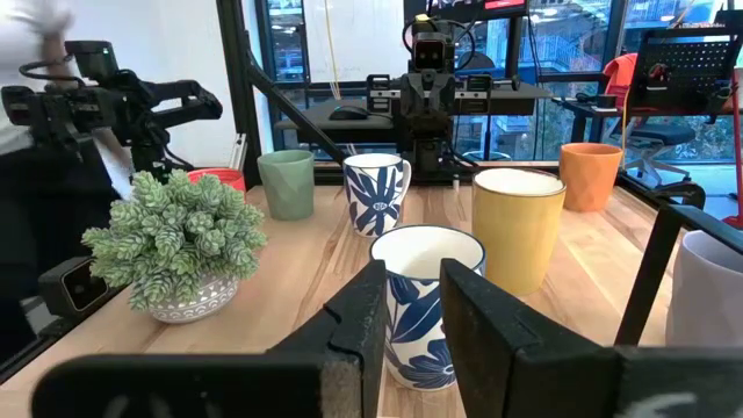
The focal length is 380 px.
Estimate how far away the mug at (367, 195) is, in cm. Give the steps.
Physical size ~ 8.1 cm
Edge pixels: (346, 195), (404, 195)
Apparent size = 404 - 346 = 58 px
Depth = focal length * physical size / apparent size = 380 * 8.1 / 58 = 53.1 cm
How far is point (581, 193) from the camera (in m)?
0.60
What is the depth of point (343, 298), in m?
0.08
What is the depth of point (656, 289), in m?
0.17
